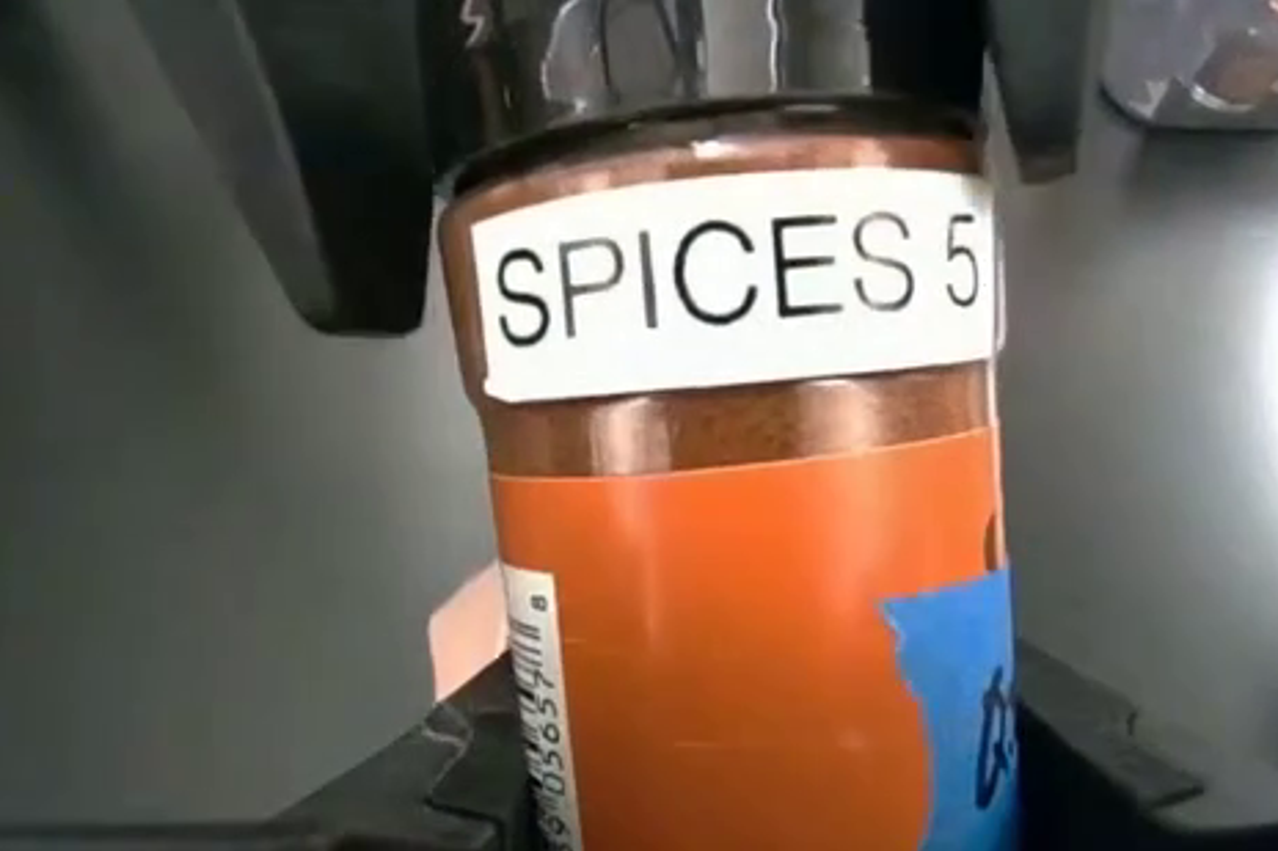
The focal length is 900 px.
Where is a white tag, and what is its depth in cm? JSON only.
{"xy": [811, 274], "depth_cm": 5.5}
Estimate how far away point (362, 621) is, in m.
0.26
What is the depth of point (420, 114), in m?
0.08
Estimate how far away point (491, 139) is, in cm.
6.5
